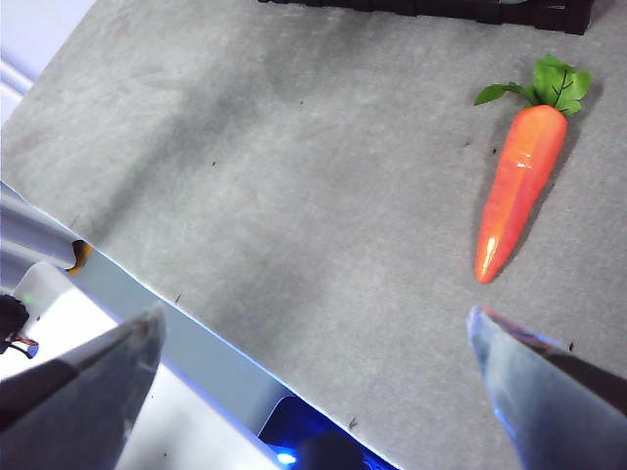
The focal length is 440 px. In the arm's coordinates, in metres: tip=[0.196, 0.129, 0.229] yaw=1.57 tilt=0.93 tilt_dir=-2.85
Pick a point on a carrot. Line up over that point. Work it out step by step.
Carrot: at (536, 136)
Spot straight below the gripper: (430, 409)
Offset right in the picture ≈ 0.104 m
Offset up in the picture ≈ 0.177 m
Picture right, in the arm's axes = (cos(yaw), sin(yaw)) = (cos(1.57), sin(1.57)) = (0.001, 1.000)
Picture up, in the arm's axes = (-sin(yaw), cos(yaw)) = (-1.000, 0.001)
Move = offset right * picture right + offset up * picture up = 0.104 * (0.001, 1.000) + 0.177 * (-1.000, 0.001) = (-0.177, 0.104) m
New position = tip + move = (0.196, 0.129) + (-0.177, 0.104) = (0.019, 0.233) m
Distance to move = sqrt((-0.177)^2 + 0.104^2) = 0.205 m
Lined up before the move (within 0.02 m)? 0.205 >= 0.02, so no
